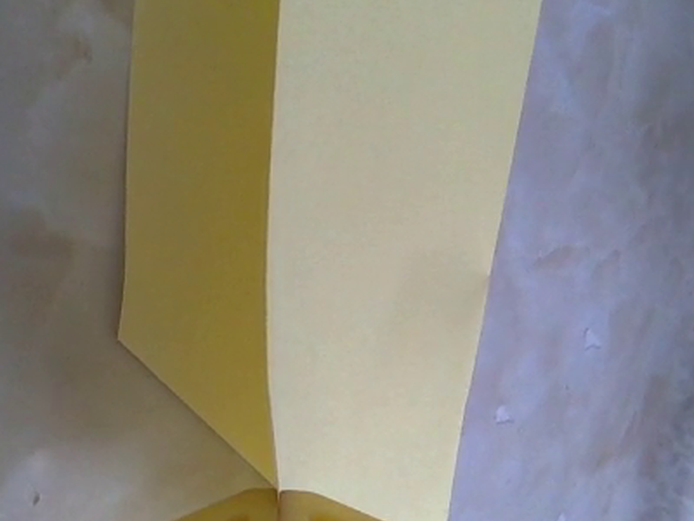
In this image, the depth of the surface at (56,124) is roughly 8.5 centimetres.
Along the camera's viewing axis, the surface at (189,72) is 9.0 centimetres out.
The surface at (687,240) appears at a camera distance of 28.2 centimetres.
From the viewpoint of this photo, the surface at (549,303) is 20.4 centimetres away.
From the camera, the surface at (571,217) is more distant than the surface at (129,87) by 11.0 centimetres.
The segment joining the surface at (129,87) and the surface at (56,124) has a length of 1.2 centimetres.
